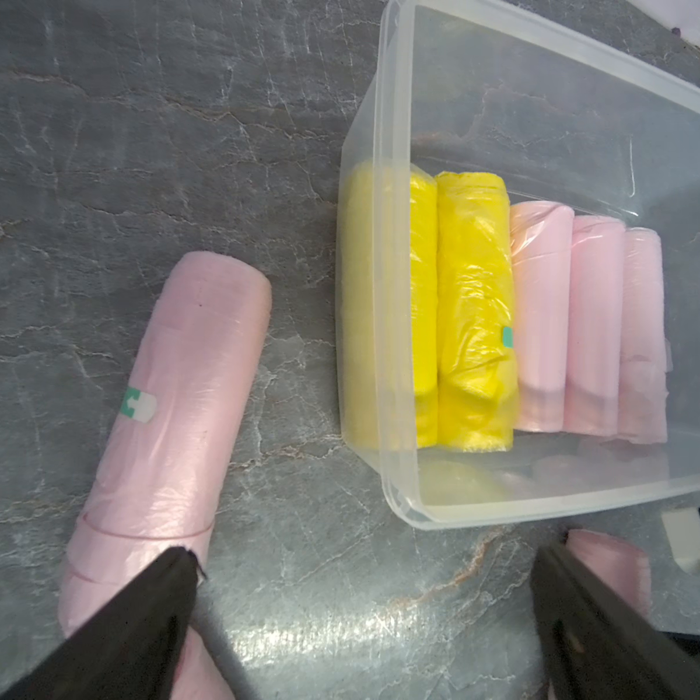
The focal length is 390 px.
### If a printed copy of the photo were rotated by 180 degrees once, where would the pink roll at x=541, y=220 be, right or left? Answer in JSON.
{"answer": "left"}

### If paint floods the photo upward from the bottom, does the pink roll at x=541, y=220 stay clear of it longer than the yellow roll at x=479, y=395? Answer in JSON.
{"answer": "yes"}

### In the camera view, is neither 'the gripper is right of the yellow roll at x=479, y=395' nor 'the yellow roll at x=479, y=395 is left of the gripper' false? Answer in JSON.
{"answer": "no"}

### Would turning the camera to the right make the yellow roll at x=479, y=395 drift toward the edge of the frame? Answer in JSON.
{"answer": "no"}

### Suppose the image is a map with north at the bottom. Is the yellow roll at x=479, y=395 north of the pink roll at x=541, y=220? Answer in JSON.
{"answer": "yes"}

